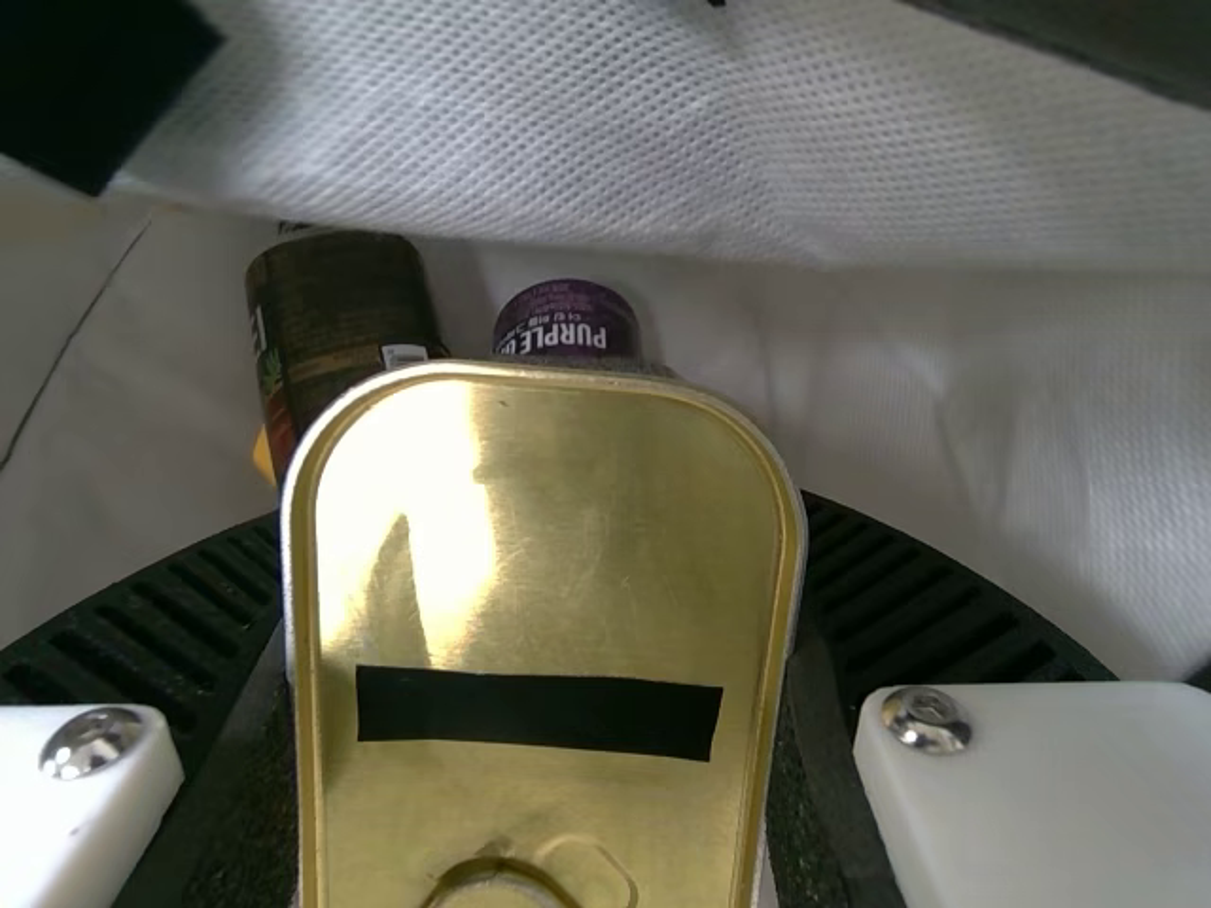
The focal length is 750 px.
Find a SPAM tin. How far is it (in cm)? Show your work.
Position in the image: (549, 456)
Edges: (286, 633), (789, 633)
Apparent size = 789 - 286 = 503 px
True size ~ 5.5 cm
Distance = focal length * true size / apparent size = 750 * 5.5 / 503 = 8.2 cm
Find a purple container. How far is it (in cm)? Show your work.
Position in the image: (568, 318)
Edges: (498, 314), (638, 327)
Apparent size = sqrt((638 - 498)**2 + (327 - 314)**2) = 141 px
True size ~ 5.1 cm
Distance = focal length * true size / apparent size = 750 * 5.1 / 141 = 27.1 cm
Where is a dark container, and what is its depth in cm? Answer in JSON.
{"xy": [341, 311], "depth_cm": 24.4}
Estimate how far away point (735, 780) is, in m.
0.085
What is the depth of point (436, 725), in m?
0.083
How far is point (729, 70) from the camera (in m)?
0.081
